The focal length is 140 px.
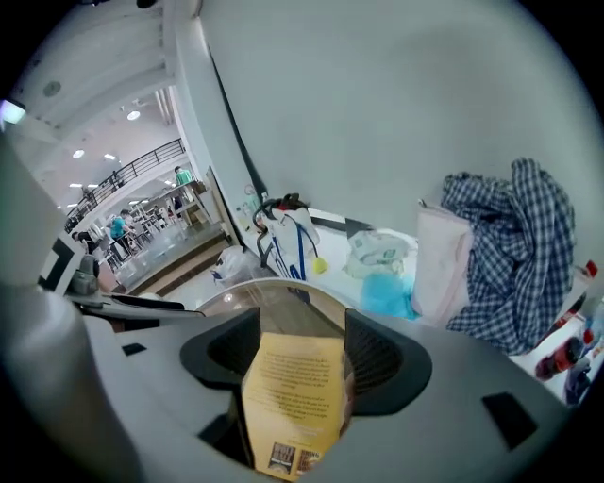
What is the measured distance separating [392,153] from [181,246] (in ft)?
8.423

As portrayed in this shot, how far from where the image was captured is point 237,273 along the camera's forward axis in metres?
0.875

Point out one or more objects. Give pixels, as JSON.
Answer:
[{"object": "book", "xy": [288, 401]}]

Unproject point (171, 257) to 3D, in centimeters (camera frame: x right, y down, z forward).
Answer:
(-186.1, 25.5, 163.7)

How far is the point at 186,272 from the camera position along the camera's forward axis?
141.2 centimetres

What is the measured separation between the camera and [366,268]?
1.242 feet

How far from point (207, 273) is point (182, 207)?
114.3 cm

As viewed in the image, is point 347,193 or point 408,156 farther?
point 347,193

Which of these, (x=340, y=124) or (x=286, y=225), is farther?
(x=286, y=225)

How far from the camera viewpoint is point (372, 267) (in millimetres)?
369

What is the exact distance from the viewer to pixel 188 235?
2.041m

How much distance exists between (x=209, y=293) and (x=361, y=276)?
1.369m

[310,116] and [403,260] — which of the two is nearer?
[403,260]

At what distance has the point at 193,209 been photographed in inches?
101.40

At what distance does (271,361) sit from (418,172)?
48.9 cm

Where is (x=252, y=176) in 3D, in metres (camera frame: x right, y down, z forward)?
(-0.404, -0.538, 1.127)

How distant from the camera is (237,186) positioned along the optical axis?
1.059 m

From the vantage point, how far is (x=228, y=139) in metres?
0.901
